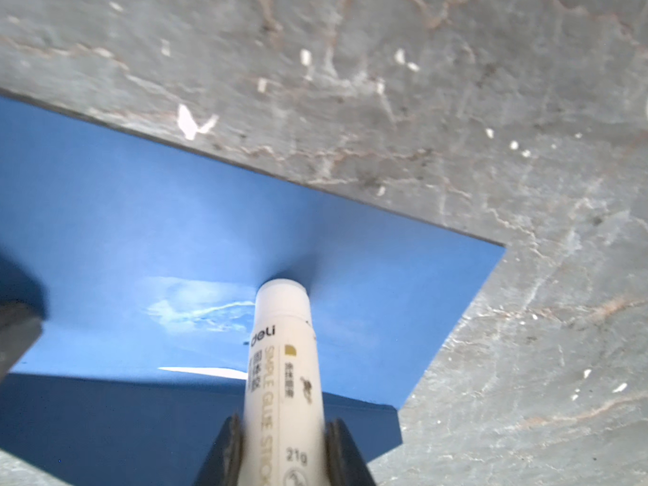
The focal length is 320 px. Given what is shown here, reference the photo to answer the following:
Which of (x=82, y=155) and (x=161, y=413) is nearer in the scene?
(x=82, y=155)

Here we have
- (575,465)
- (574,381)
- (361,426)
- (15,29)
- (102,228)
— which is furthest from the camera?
(575,465)

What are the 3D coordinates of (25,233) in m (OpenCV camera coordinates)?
(-0.103, -0.003, 0.099)

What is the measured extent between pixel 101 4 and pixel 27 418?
0.15 meters

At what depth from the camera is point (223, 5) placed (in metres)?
0.09

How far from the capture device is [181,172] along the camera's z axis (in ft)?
0.35

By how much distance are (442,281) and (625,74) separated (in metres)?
0.10

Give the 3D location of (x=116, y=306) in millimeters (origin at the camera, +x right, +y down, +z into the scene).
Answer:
(-85, 24, 120)

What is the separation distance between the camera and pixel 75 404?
0.413 feet

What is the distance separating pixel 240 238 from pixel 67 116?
66 mm

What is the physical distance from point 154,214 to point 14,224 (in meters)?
0.04

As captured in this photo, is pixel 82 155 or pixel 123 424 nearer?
pixel 82 155

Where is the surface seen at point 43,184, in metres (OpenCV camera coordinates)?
(-0.092, -0.018, 0.095)

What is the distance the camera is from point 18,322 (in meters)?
0.10

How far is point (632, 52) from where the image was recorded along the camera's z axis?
0.13m

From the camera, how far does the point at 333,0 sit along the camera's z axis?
9.7 centimetres

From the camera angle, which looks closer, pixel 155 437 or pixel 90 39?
pixel 90 39

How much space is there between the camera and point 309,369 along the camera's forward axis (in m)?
0.10

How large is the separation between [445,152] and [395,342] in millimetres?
93

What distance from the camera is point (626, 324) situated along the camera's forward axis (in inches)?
8.62

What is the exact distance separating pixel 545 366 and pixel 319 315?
16.5cm

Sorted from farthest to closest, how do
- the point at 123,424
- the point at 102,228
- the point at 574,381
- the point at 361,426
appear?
the point at 574,381, the point at 361,426, the point at 123,424, the point at 102,228

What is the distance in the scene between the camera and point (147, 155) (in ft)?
0.33
